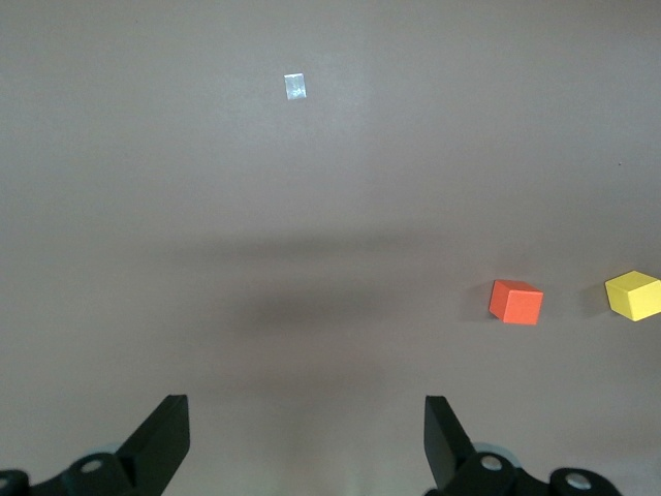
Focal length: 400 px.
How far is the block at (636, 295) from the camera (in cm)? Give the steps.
Real span ≈ 6.8 cm
Opposite edges: (628, 272), (644, 317)
Span in the image = √((644 - 628)² + (317 - 272)²) = 48 px
Depth = focal length × real span / span in the image = 400 × 6.8 / 48 = 56.7 cm
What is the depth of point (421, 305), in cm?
59.3
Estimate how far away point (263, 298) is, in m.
0.573
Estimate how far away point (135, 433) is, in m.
0.121
